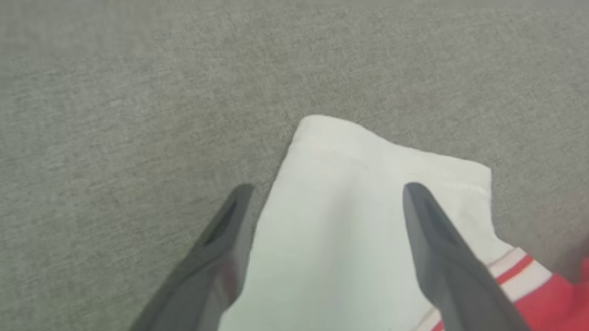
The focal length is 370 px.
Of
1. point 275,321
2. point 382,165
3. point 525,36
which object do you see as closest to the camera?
point 275,321

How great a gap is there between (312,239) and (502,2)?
0.680ft

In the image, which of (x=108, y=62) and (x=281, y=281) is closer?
(x=281, y=281)

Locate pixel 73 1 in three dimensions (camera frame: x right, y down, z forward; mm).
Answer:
(-111, -83, 199)

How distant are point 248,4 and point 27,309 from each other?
0.563ft

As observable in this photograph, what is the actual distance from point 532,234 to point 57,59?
0.814 ft

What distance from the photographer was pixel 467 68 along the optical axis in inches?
8.18

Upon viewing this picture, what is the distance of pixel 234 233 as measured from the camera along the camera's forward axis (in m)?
0.089

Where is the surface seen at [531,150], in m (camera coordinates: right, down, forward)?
(0.134, -0.009, 0.194)

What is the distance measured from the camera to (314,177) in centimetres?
17.2

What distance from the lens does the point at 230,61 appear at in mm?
193

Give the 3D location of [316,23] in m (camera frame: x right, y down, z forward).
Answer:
(0.013, -0.080, 0.208)

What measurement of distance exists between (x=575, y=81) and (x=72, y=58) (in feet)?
0.940

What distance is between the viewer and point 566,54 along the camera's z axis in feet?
0.734

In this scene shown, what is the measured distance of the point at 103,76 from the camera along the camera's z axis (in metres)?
0.183

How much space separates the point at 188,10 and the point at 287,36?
5.4cm

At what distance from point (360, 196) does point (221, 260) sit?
0.100 m

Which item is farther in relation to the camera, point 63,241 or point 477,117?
point 477,117

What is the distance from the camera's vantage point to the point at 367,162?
0.578 ft

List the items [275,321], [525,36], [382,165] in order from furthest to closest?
[525,36]
[382,165]
[275,321]

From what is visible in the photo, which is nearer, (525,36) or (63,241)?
(63,241)

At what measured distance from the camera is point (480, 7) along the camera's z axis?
0.751 feet

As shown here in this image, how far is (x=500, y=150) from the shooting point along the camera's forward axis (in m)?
0.191
